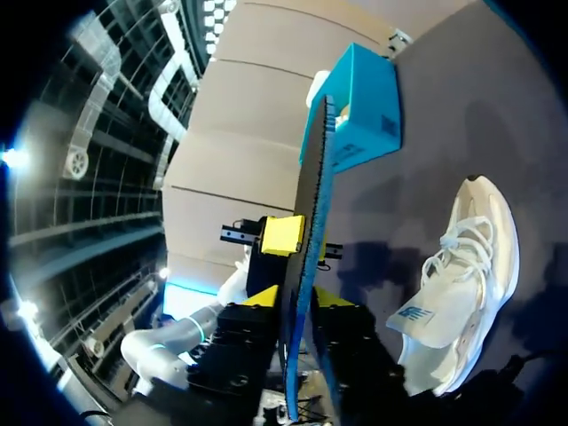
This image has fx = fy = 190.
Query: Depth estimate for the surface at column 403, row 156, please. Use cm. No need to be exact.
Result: Roughly 34 cm from the viewpoint.
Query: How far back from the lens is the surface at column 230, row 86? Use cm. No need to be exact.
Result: That's 143 cm.
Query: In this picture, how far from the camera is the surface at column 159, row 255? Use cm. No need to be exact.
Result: It's about 560 cm away.
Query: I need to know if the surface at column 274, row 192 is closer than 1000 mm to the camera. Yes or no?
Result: no
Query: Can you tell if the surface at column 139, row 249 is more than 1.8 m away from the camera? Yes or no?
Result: yes
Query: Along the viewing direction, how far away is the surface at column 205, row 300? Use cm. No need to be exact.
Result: Close to 171 cm.
